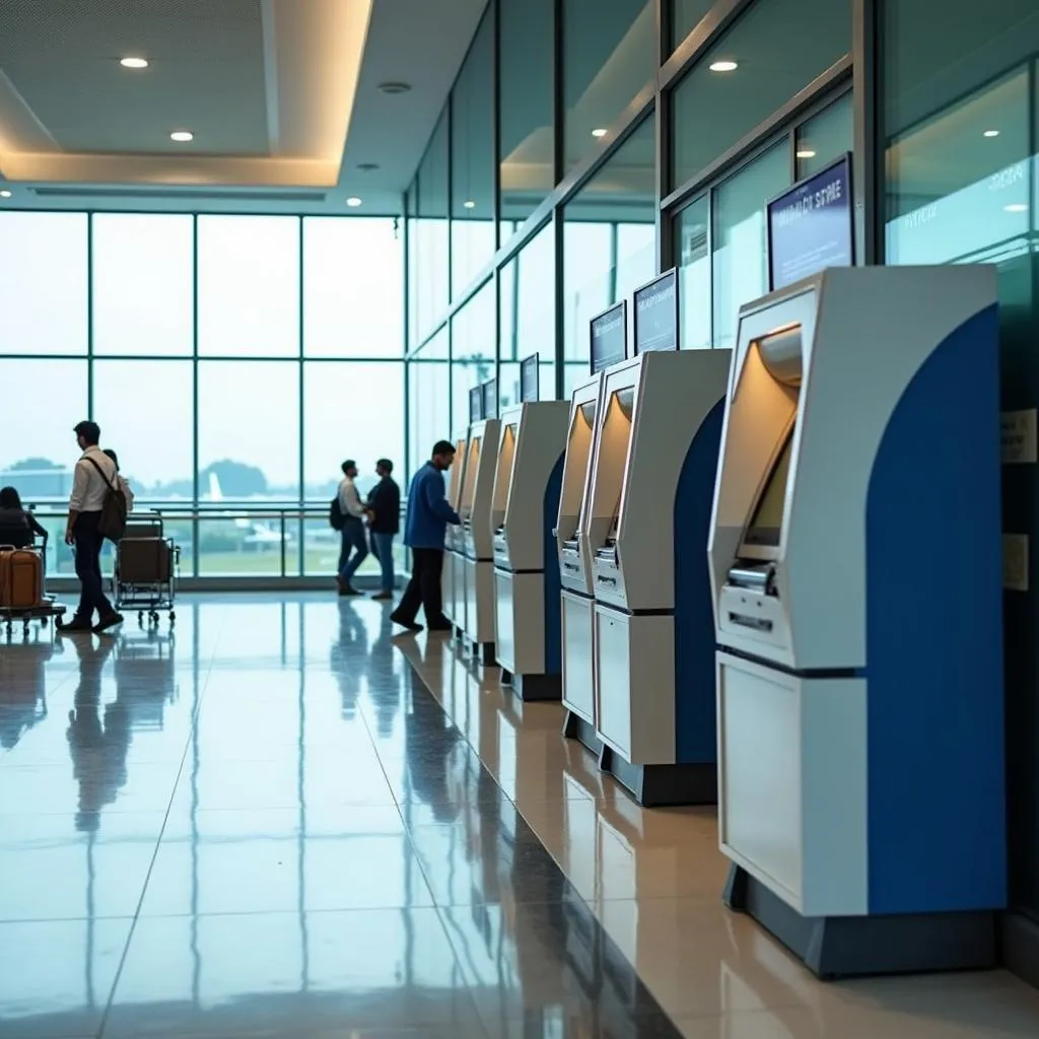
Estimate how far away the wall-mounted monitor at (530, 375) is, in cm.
964.1
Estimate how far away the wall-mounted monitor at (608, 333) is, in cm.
748.0
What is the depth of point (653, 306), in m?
6.641
